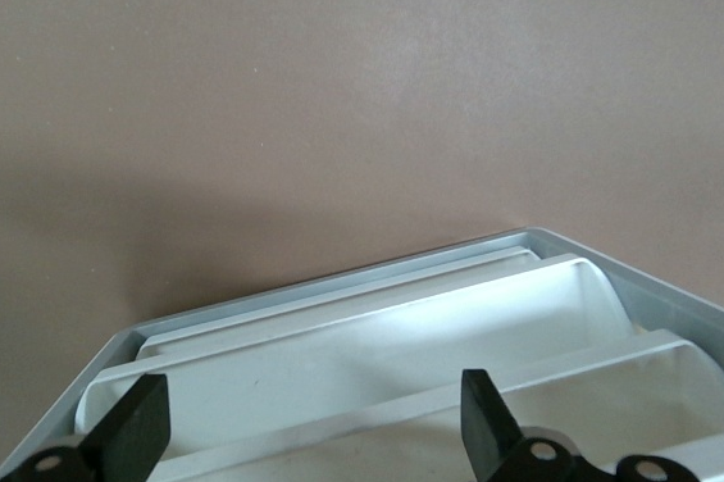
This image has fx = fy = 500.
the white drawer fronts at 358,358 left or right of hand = Right
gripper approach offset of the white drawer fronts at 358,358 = 76 mm
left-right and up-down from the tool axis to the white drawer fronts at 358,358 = 15 mm right, 24 mm down
